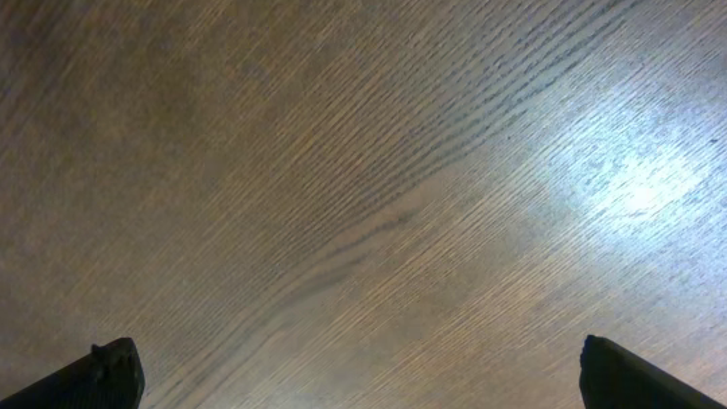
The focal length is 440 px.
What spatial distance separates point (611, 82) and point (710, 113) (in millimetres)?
55

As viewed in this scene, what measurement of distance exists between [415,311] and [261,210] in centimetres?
10.7

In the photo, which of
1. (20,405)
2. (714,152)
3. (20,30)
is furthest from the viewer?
(714,152)

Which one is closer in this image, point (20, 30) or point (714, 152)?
point (20, 30)

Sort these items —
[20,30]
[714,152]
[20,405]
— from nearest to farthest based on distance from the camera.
[20,405] < [20,30] < [714,152]

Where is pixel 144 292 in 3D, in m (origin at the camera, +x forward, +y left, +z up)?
(0.246, 0.125, -0.050)

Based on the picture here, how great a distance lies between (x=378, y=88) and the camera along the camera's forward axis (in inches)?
8.16

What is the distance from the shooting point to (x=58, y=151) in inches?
8.36

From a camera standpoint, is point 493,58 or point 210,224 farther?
point 210,224

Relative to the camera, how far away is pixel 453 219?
23.6cm

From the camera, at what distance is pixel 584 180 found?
0.756ft

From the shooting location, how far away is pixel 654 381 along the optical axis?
7.4cm

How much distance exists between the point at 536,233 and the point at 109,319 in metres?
0.250

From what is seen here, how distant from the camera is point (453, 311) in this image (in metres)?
0.259

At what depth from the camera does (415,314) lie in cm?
25.9

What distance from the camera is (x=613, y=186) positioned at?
0.232m

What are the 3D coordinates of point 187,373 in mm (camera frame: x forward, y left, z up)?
(270, 110, -106)

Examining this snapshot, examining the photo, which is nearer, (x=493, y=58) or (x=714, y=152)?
(x=493, y=58)

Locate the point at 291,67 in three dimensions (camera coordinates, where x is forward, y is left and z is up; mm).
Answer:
(202, 34, 64)

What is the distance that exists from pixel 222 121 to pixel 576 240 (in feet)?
0.652

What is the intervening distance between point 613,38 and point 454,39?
0.243 ft

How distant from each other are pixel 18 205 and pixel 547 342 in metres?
0.310

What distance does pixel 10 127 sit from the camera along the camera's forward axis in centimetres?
20.7
